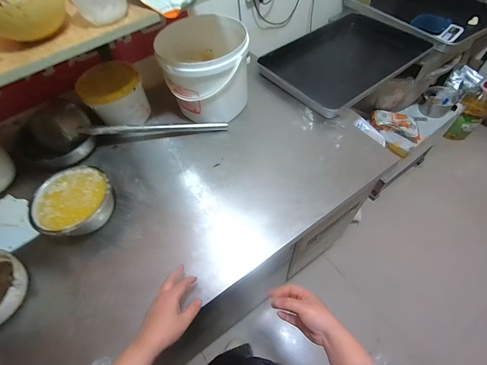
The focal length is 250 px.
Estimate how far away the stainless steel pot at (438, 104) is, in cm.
132.2
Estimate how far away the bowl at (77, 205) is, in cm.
66.9
